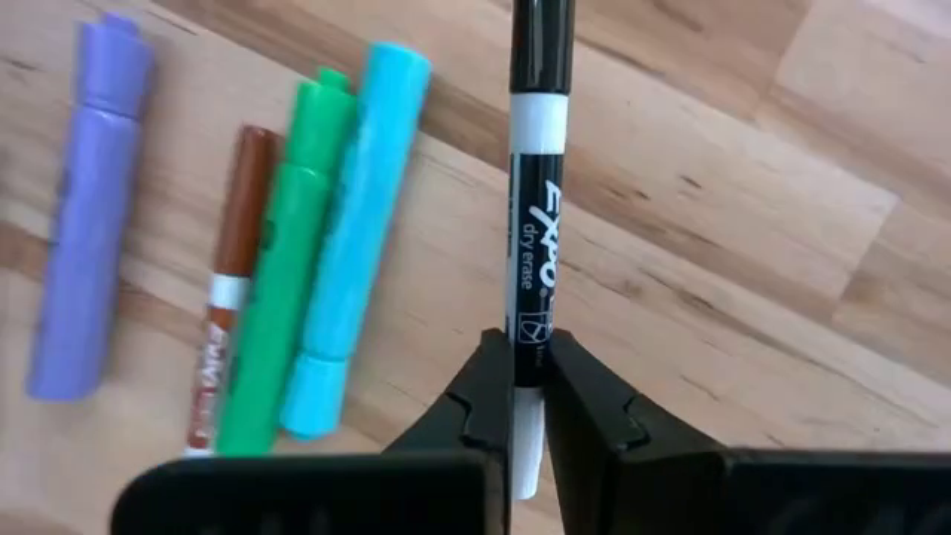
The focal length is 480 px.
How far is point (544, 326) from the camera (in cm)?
9.6
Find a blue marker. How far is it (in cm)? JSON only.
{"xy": [397, 67], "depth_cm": 13.4}
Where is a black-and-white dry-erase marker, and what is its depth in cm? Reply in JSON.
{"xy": [543, 146], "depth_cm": 8.8}
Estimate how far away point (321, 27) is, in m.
0.149
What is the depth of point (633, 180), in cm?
14.7
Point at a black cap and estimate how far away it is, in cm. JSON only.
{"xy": [550, 30], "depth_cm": 8.4}
